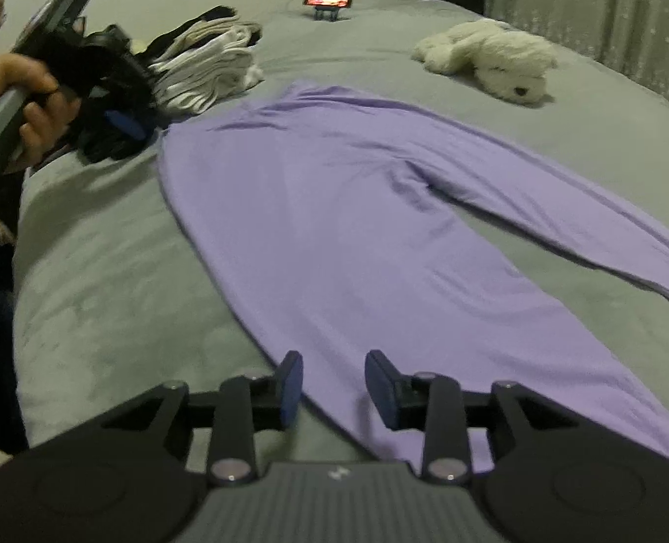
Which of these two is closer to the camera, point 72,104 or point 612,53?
point 72,104

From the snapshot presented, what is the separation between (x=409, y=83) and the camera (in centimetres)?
50.6

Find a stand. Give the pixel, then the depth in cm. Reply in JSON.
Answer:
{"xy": [323, 9], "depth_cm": 100.6}

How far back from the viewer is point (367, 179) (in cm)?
31.0

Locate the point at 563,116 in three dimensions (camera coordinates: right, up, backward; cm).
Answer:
(37.3, 25.3, -47.7)

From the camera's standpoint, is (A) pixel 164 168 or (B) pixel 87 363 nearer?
(B) pixel 87 363

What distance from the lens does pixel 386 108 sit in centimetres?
42.6

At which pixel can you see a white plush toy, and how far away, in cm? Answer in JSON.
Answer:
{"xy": [493, 58], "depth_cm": 47.3}

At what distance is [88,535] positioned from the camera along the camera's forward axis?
0.033 metres

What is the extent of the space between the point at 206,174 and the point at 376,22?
914mm

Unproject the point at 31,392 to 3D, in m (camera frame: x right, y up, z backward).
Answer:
(-0.199, -0.079, -0.170)

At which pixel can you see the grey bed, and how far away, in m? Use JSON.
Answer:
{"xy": [109, 280], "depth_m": 0.237}

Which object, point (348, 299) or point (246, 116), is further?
point (246, 116)

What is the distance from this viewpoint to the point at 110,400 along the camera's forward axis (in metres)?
0.174

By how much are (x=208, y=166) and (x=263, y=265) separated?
5.82 inches

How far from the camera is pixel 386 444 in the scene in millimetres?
164

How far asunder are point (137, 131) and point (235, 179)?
0.448 ft

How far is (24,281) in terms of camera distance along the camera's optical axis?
0.772 feet

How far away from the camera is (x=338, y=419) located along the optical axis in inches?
6.84

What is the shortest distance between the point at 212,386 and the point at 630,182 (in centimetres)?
51.0
